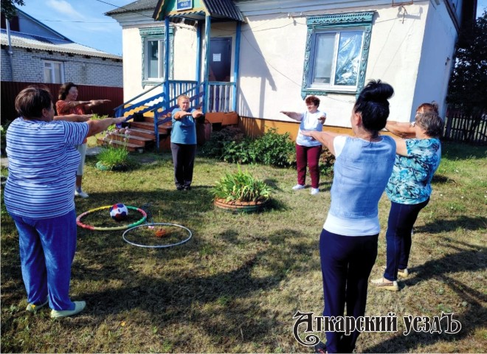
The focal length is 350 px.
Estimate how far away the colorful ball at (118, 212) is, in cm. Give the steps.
Edges: (109, 212), (128, 212)
Actual span ≈ 28.2 cm
Apparent span = 128 − 109 = 19 px
Distance = focal length × actual span / apparent span = 350 × 28.2 / 19 = 519.5 cm
